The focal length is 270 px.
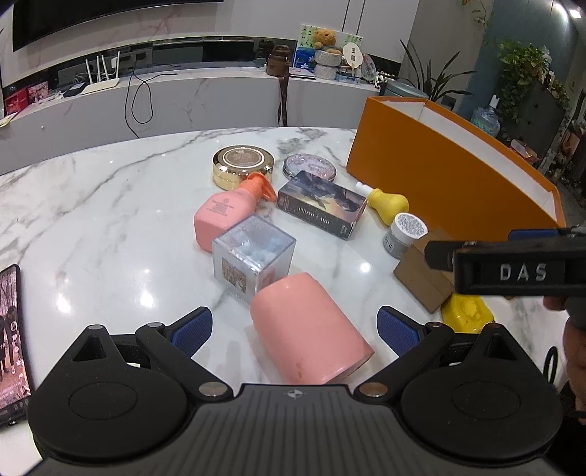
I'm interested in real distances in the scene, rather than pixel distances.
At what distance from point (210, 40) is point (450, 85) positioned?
176.6 centimetres

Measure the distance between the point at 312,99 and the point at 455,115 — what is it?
103.6cm

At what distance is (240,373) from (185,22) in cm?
152.2

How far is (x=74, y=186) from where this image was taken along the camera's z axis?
10.72 inches

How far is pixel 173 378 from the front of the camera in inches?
2.53

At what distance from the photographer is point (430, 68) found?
1.361 meters

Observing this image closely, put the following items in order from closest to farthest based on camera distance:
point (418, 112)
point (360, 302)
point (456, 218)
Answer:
point (360, 302) < point (456, 218) < point (418, 112)

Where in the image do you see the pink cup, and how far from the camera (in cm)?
[309, 330], 14.5 cm

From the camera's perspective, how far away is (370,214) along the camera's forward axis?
317 millimetres

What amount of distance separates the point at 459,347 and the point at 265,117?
1379mm

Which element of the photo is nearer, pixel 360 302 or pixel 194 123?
pixel 360 302

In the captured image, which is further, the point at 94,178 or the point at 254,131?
the point at 254,131

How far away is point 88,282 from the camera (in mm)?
191

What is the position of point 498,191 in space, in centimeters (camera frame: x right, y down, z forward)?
(21.3, -5.5, 22.3)

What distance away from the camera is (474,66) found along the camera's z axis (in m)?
1.492

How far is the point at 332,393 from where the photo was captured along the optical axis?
0.059m

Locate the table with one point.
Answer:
(91, 220)

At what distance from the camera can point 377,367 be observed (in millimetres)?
188

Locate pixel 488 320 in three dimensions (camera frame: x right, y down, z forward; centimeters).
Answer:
(18.5, 7.3, 20.5)
